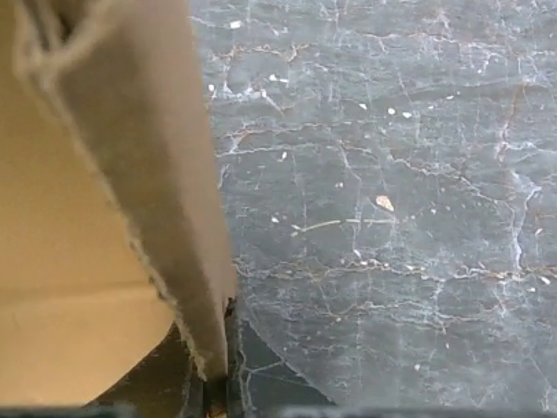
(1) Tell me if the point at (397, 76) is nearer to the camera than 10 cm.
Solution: no
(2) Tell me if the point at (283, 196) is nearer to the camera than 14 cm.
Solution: no
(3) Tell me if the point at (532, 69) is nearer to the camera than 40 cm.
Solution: yes
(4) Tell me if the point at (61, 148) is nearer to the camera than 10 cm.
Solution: no
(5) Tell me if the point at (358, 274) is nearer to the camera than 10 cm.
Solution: no
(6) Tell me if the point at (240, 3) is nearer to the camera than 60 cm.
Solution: yes
